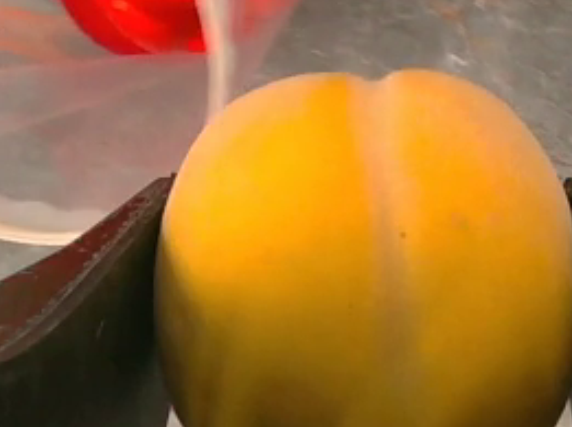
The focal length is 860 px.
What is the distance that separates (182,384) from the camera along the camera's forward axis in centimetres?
11.6

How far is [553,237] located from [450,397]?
0.026m

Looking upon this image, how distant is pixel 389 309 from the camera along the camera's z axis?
10.6 cm

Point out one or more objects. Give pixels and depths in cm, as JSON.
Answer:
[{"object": "yellow fruit", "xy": [371, 261], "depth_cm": 10.7}]

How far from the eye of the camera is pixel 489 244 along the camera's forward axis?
109 mm

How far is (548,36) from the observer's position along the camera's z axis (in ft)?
1.070

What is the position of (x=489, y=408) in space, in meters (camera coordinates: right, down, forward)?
(0.025, 0.024, 0.108)

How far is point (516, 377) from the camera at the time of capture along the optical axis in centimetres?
10.8

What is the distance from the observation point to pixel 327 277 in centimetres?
10.7

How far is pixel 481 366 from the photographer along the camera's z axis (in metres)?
0.107

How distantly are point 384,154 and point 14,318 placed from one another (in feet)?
0.161

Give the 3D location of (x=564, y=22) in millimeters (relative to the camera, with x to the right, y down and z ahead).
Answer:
(110, -75, 324)

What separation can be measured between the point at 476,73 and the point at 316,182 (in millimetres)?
244

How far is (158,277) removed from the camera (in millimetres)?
119

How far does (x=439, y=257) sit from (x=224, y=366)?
0.030m
